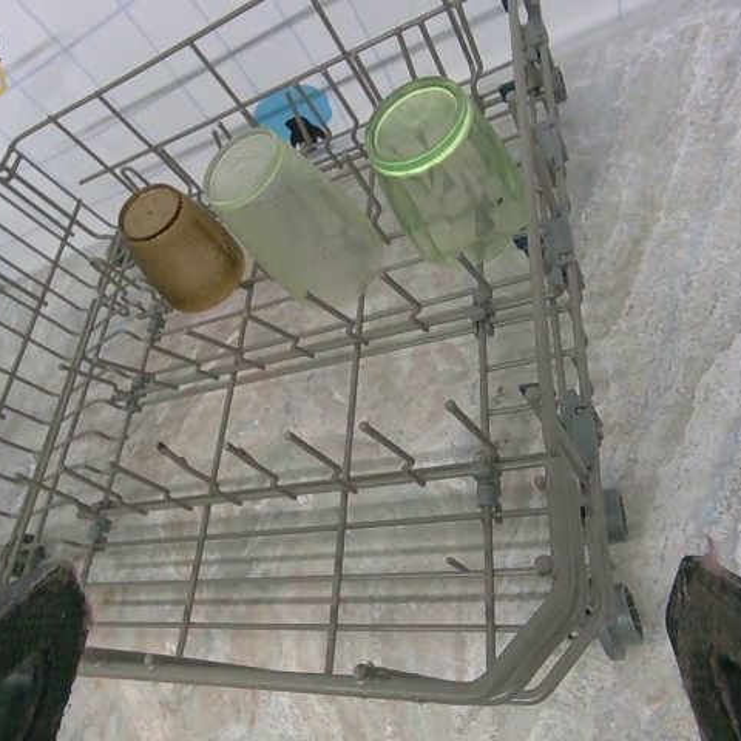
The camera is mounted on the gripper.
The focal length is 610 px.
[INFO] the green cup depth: 13 inches
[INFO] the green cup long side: 4 inches
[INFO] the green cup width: 3 inches
